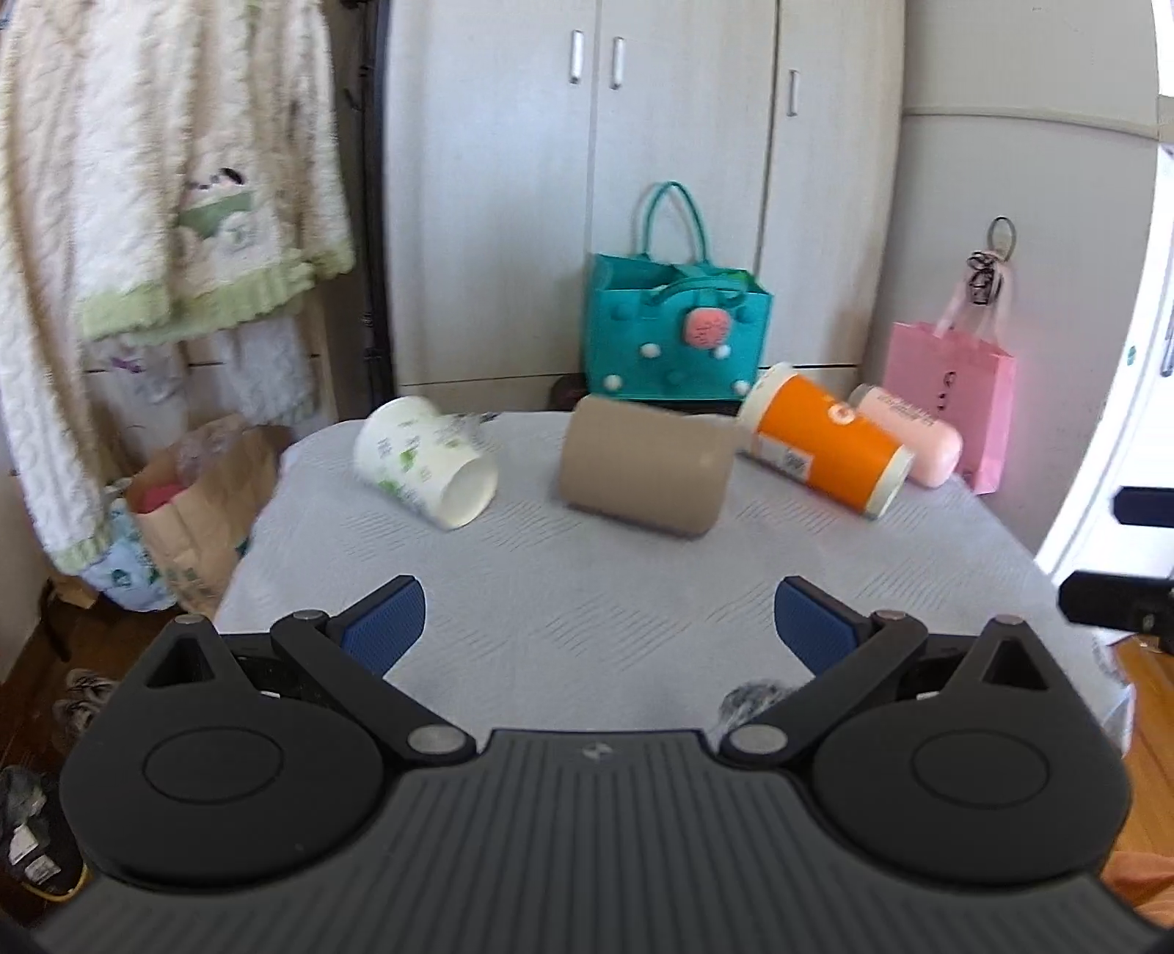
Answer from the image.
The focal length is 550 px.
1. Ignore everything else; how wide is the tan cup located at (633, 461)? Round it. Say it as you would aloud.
Eleven centimetres
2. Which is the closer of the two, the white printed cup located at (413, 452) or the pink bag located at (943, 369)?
The white printed cup
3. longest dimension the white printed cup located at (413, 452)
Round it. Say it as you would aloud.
Ten centimetres
